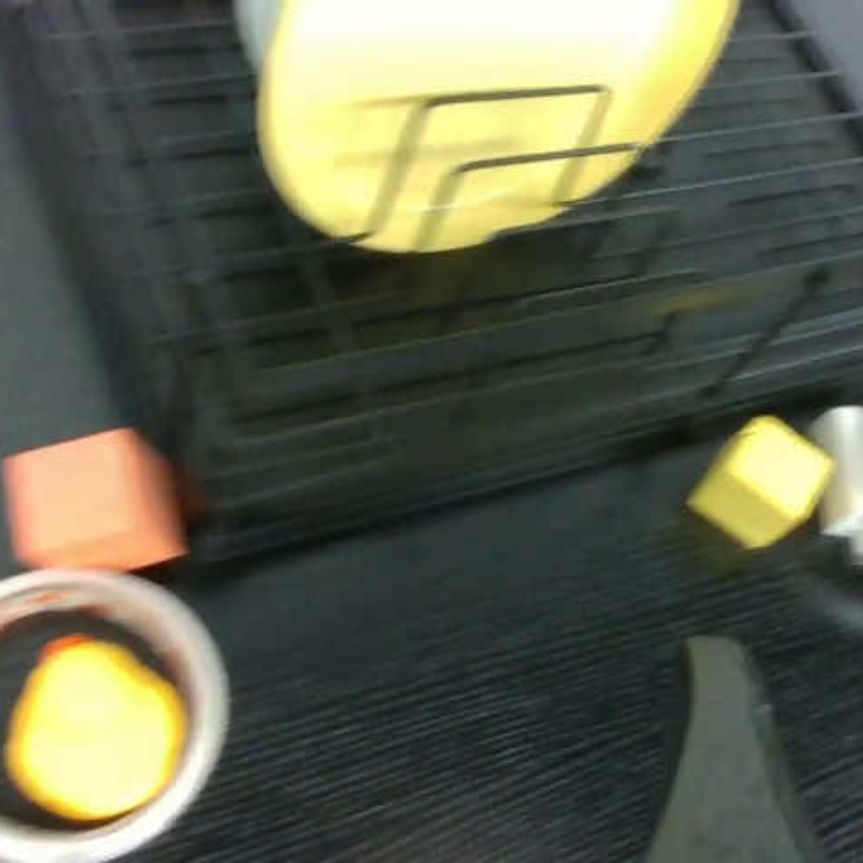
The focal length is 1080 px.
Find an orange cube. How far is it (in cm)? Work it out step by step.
Pixel: (92, 498)
Opposite edges: (7, 517), (176, 492)
Apparent span = sqrt((176 - 7)^2 + (517 - 492)^2) = 171 px
True span: about 5.8 cm
Depth = focal length * true span / apparent span = 1080 * 5.8 / 171 = 36.6 cm
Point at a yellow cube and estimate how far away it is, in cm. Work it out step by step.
Pixel: (759, 480)
Opposite edges: (728, 535), (801, 435)
Apparent span = sqrt((801 - 728)^2 + (535 - 435)^2) = 124 px
True span: about 5.5 cm
Depth = focal length * true span / apparent span = 1080 * 5.5 / 124 = 47.9 cm
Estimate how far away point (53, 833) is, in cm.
33.8
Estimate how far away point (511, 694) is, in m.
0.413
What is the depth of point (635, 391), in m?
0.493
